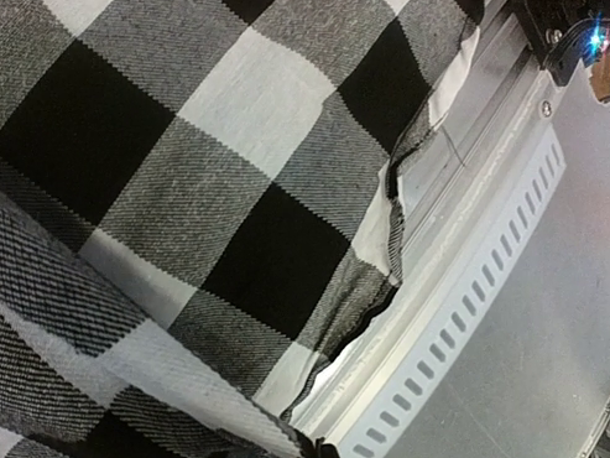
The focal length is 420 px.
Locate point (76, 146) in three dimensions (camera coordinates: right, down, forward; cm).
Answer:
(-6.6, -2.4, 10.7)

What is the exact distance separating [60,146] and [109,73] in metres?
0.03

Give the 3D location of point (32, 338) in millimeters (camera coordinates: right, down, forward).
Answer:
(-72, 28, 92)

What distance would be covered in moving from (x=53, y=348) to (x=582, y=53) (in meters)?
0.32

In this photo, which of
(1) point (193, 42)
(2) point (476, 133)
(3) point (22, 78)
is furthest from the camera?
(2) point (476, 133)

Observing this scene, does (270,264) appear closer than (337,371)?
Yes

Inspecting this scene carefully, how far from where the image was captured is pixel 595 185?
0.27 metres

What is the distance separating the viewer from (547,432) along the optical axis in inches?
12.03

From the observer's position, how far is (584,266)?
27.8 cm

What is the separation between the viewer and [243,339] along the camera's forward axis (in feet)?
0.45

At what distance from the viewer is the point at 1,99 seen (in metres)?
0.09

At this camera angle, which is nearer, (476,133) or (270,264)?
(270,264)

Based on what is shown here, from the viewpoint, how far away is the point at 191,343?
0.424 ft

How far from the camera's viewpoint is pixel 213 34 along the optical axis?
120 millimetres

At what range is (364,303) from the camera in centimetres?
16.3

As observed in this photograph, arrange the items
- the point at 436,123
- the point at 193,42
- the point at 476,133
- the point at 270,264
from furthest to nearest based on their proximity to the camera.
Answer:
the point at 476,133 > the point at 436,123 > the point at 270,264 > the point at 193,42

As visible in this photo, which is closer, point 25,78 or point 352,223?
point 25,78

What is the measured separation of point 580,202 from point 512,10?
14.8cm

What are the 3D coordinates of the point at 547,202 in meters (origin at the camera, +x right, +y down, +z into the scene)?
(0.153, -0.018, 0.233)

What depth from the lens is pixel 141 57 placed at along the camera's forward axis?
0.366 feet

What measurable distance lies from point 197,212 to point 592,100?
11.63 inches

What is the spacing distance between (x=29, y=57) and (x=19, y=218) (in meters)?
0.05

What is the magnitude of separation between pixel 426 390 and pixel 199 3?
20.2 cm
